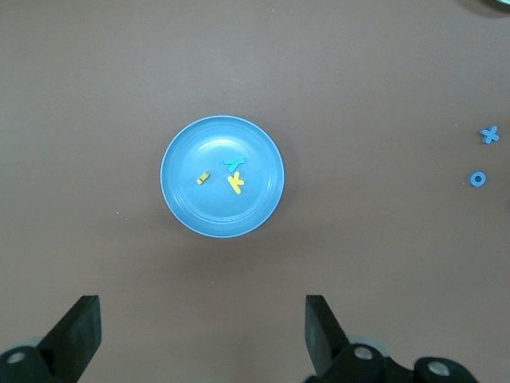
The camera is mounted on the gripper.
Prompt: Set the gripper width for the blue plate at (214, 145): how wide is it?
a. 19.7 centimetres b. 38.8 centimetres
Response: a. 19.7 centimetres

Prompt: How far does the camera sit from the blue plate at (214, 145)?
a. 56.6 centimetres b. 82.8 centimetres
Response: a. 56.6 centimetres

